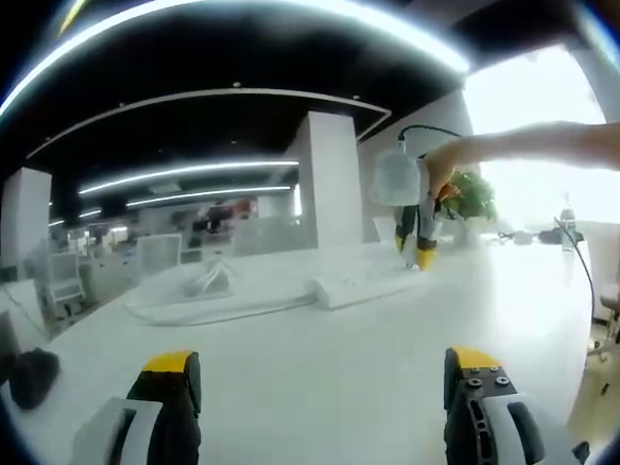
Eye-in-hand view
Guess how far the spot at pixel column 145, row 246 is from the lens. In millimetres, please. 1431
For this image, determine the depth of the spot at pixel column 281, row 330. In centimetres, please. 23.9
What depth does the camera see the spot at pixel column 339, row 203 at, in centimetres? 326.4
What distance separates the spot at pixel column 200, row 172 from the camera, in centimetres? 403.7
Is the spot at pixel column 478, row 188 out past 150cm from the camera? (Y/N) N
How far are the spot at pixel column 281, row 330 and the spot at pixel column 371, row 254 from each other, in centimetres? 46.9
